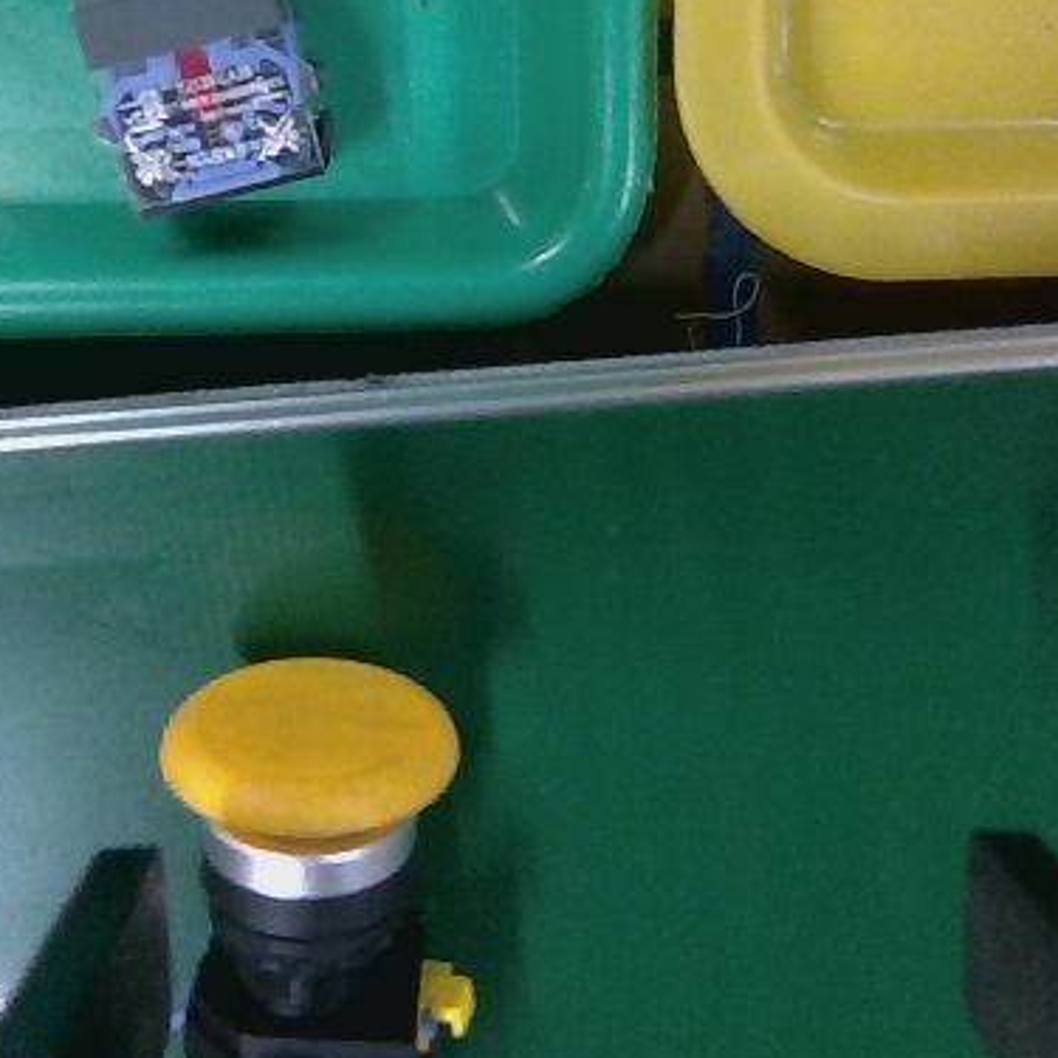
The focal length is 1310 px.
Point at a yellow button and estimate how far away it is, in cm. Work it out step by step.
Position in the image: (300, 754)
Edges: (169, 786), (445, 716)
Size in the image = √((445 − 169)² + (786 − 716)²) = 285 px
True size ≈ 3.6 cm
Distance = focal length × true size ÷ size in the image = 1310 × 3.6 ÷ 285 = 16.5 cm
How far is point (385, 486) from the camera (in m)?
0.184
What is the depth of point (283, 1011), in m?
0.164
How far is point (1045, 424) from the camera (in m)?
0.182
